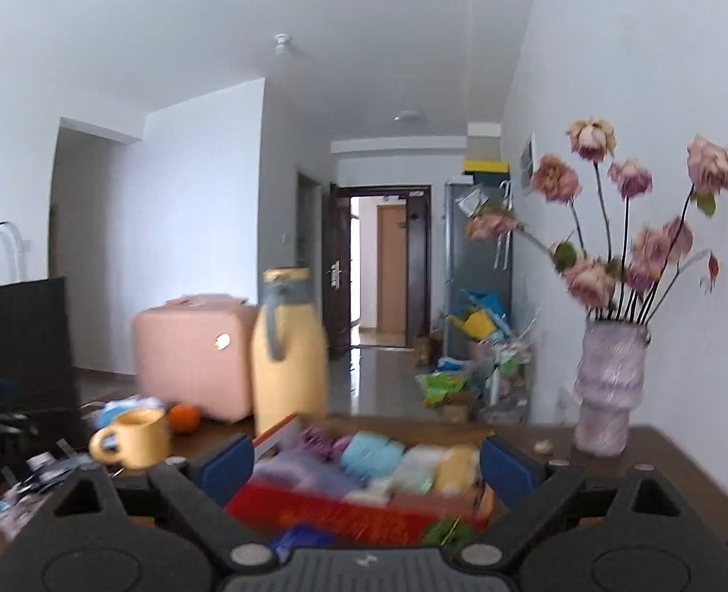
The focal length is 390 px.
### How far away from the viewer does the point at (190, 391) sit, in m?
0.737 m.

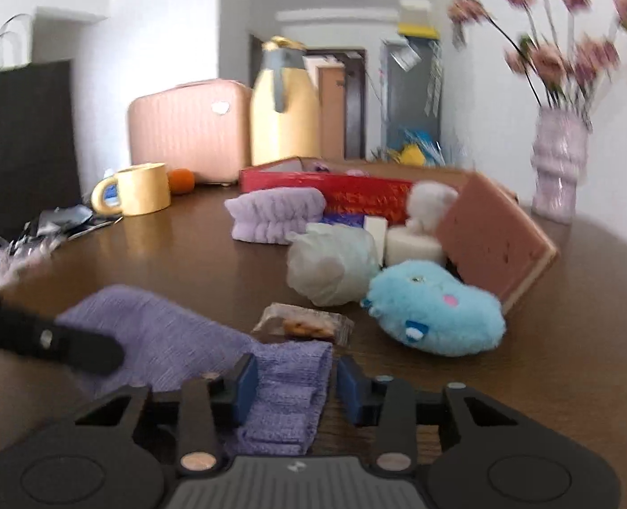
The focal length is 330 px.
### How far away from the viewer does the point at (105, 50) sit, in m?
2.497 m.

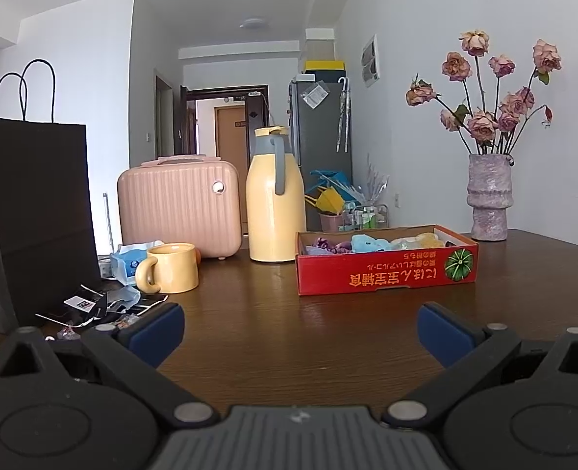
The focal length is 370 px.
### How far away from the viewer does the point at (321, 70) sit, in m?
3.355 m.

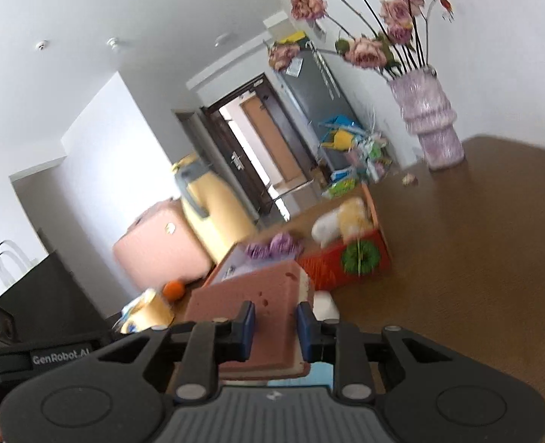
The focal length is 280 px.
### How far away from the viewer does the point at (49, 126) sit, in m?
2.457 m.

